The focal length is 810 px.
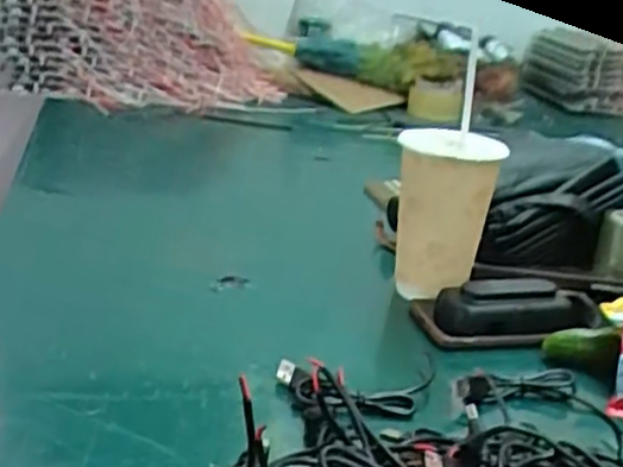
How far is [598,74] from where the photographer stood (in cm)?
163.9

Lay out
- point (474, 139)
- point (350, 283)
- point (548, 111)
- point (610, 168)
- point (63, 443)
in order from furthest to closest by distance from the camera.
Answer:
point (548, 111) > point (350, 283) > point (610, 168) > point (474, 139) > point (63, 443)

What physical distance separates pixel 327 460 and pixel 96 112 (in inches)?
36.28

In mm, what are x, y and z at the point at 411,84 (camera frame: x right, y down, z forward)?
(190, -280, 1523)

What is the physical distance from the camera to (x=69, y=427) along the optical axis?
18.35 inches

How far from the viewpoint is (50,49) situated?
1.21 metres

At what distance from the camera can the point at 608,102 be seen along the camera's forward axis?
1.65 metres

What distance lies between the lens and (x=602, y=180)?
78.0 centimetres

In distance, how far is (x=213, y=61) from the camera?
4.197 ft

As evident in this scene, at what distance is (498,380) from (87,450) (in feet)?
0.91

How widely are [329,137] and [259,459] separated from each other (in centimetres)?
98.5

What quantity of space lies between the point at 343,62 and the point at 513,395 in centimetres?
105.6

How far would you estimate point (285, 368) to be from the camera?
0.54m

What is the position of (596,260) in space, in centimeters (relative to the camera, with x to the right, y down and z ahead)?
(27.9, 2.7, 77.6)

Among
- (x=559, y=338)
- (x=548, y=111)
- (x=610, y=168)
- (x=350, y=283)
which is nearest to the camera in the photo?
(x=559, y=338)

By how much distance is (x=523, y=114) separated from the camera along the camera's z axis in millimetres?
1518

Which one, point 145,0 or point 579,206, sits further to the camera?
point 145,0

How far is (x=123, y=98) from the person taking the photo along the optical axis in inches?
50.77

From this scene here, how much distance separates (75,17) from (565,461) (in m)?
1.00

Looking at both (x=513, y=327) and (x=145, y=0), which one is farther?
(x=145, y=0)

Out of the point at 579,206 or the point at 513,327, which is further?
the point at 579,206

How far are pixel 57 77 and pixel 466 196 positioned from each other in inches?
30.49

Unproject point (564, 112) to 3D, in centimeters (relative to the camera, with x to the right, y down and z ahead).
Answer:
(50.9, -24.5, 161.0)
